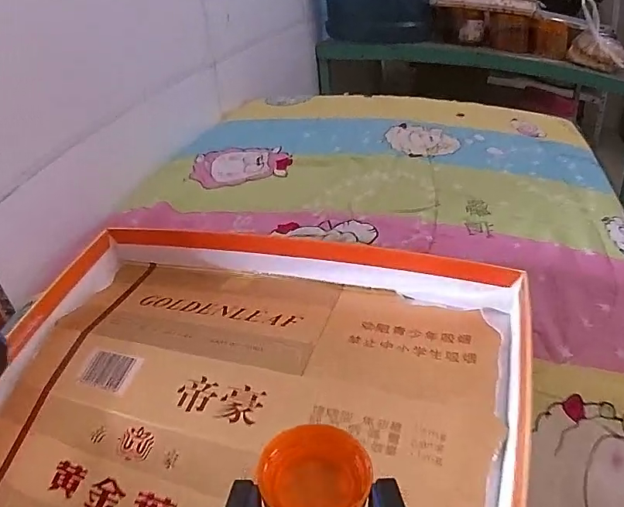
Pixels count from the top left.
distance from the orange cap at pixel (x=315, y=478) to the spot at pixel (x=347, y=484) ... 8mm.
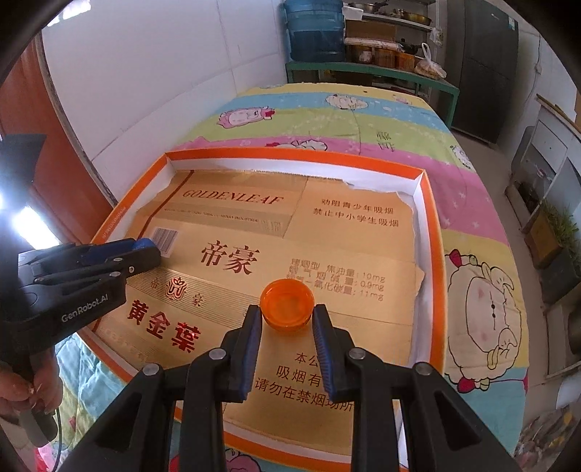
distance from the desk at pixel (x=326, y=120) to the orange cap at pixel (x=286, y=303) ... 308mm.
